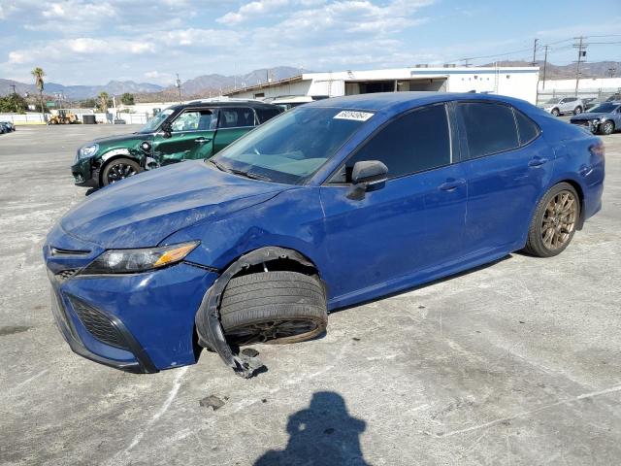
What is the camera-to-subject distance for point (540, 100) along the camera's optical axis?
52.4 m

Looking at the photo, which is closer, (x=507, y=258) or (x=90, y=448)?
(x=90, y=448)

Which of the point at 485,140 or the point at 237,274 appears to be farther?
the point at 485,140

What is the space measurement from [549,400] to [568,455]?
0.44m

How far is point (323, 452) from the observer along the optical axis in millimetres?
2361

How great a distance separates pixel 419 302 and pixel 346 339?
33.8 inches

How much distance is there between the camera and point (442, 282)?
4398mm

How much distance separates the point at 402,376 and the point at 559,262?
274 centimetres

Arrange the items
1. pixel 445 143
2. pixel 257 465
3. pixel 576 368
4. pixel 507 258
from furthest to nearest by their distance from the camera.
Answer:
pixel 507 258
pixel 445 143
pixel 576 368
pixel 257 465

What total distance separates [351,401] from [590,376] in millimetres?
1449

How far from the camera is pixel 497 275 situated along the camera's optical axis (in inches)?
180

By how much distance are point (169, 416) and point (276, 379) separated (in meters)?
0.64

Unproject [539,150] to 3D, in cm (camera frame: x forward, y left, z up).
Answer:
(438, -202, 72)

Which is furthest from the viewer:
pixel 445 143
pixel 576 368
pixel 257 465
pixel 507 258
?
pixel 507 258

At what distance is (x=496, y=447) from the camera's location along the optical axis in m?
2.37

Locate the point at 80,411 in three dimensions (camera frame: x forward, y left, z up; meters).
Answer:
(2.71, 1.26, -0.97)

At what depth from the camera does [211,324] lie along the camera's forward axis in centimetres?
273

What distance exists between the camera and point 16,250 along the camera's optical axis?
569 cm

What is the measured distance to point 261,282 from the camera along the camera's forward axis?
2896 millimetres

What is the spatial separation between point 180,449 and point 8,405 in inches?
44.6

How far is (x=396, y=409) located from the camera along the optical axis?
8.70 ft

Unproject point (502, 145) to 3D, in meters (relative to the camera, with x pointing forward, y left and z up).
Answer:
(4.15, -1.60, 0.73)

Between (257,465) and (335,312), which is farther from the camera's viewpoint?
(335,312)
